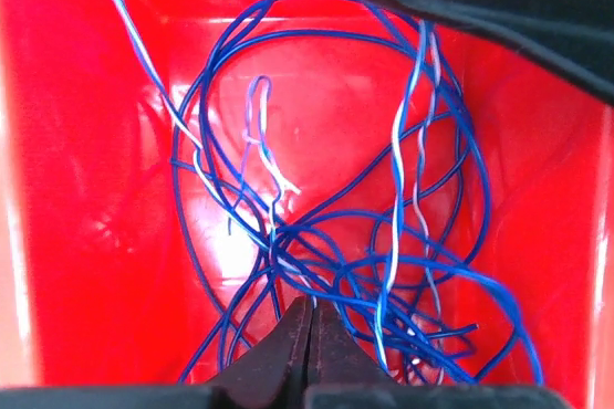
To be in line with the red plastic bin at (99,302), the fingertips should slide 5 cm to the left.
